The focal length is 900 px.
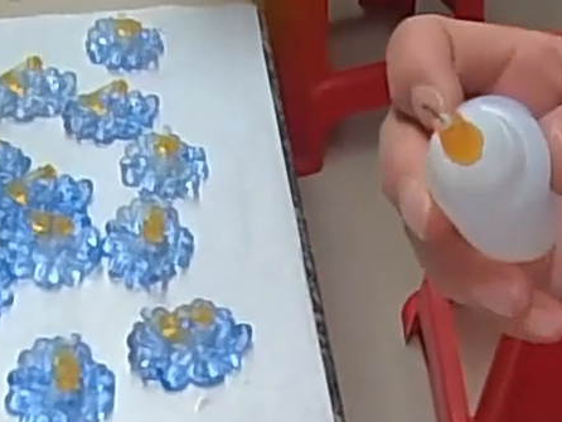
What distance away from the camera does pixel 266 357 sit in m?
0.295

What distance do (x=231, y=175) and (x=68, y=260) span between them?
72mm

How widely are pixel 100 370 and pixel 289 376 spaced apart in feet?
0.196

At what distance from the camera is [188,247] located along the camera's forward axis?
32.2 centimetres

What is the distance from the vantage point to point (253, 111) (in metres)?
0.384

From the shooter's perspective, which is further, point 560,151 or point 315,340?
point 315,340

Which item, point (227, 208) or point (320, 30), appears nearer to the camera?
point (227, 208)

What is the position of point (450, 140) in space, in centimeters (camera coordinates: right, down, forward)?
(2.7, -1.1, 14.3)

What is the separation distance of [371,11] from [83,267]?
145.4cm

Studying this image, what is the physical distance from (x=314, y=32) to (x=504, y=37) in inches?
49.63

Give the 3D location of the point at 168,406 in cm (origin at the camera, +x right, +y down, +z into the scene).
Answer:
(-3.5, 6.1, 28.7)

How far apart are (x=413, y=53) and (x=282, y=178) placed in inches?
6.54

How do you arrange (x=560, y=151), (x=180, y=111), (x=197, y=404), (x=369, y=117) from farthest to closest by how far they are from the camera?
(x=369, y=117) > (x=180, y=111) > (x=197, y=404) > (x=560, y=151)

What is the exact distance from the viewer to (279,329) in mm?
302

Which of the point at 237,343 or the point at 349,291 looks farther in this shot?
the point at 349,291

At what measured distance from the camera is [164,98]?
38.3cm

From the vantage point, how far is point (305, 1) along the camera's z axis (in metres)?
1.395

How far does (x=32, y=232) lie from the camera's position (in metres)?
0.325

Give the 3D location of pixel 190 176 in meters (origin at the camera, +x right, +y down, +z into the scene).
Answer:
(-0.035, -0.013, 0.351)

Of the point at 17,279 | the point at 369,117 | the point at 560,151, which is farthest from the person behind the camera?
the point at 369,117

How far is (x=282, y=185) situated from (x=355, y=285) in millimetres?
1053

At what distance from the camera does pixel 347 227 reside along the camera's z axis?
4.588 feet

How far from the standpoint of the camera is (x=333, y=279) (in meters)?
1.390
